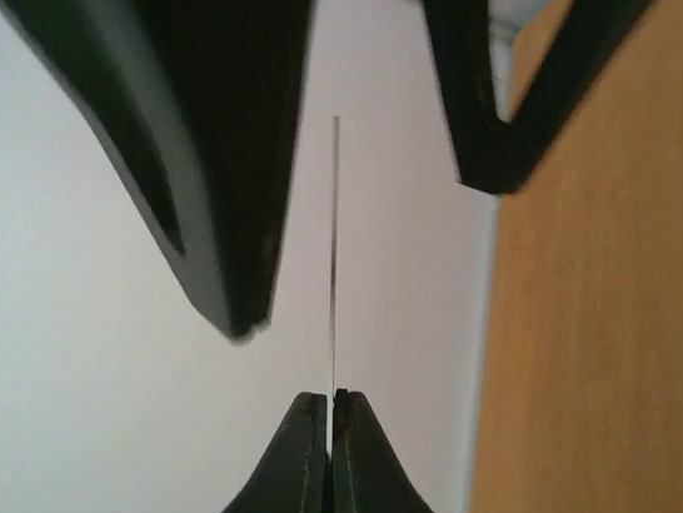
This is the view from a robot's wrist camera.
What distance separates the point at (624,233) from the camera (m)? About 0.435 m.
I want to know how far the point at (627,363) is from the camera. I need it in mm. 396 mm, roughly.
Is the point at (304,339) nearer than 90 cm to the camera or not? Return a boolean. True
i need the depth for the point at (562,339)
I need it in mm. It's roughly 470 mm from the lens.
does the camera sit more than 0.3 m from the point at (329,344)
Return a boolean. True
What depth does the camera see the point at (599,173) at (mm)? About 484 mm.
